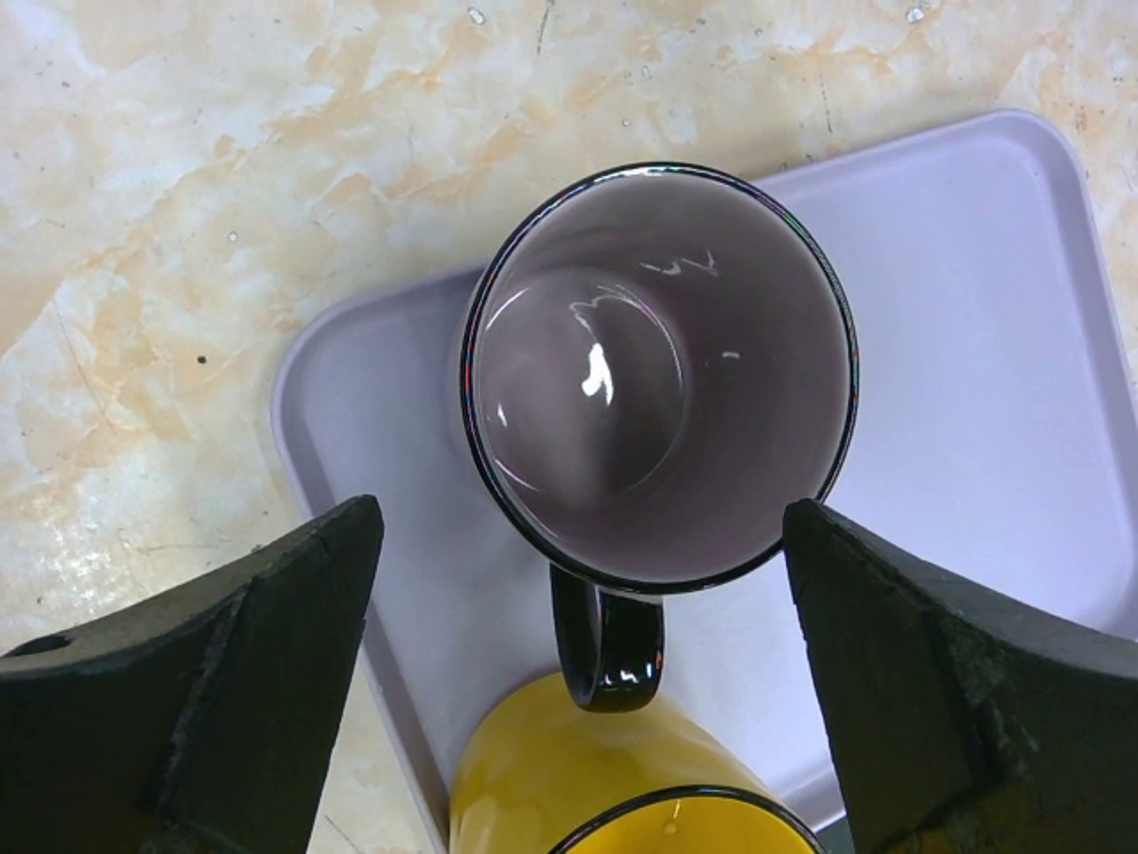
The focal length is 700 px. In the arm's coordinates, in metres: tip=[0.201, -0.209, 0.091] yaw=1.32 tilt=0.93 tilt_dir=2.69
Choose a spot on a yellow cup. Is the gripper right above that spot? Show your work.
Yellow cup: pixel (559, 778)
Spot straight below the gripper: (532, 498)
Error right in the picture ≈ -0.002 m
Error up in the picture ≈ -0.064 m
Picture right, in the arm's axes = (cos(yaw), sin(yaw)) = (cos(1.32), sin(1.32)) = (0.248, 0.969)
Picture up, in the arm's axes = (-sin(yaw), cos(yaw)) = (-0.969, 0.248)
Move = error right × picture right + error up × picture up = -0.002 × (0.248, 0.969) + (-0.064) × (-0.969, 0.248) = (0.062, -0.018) m
Target = tip + move = (0.201, -0.209) + (0.062, -0.018) = (0.263, -0.227) m
Length of the move = √(0.062² + (-0.018)²) = 0.065 m
Lined up (within 0.02 m)? 0.065 ≥ 0.02, so no
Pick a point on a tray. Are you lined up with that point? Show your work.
Tray: pixel (993, 463)
Spot straight below the gripper: (532, 498)
Error right in the picture ≈ 0.186 m
Error up in the picture ≈ 0.008 m
Picture right, in the arm's axes = (cos(yaw), sin(yaw)) = (cos(1.32), sin(1.32)) = (0.248, 0.969)
Picture up, in the arm's axes = (-sin(yaw), cos(yaw)) = (-0.969, 0.248)
Move = error right × picture right + error up × picture up = 0.186 × (0.248, 0.969) + 0.008 × (-0.969, 0.248) = (0.038, 0.182) m
Target = tip + move = (0.201, -0.209) + (0.038, 0.182) = (0.239, -0.027) m
Length of the move = √(0.038² + 0.182²) = 0.186 m
Lined up (within 0.02 m)? 0.186 ≥ 0.02, so no
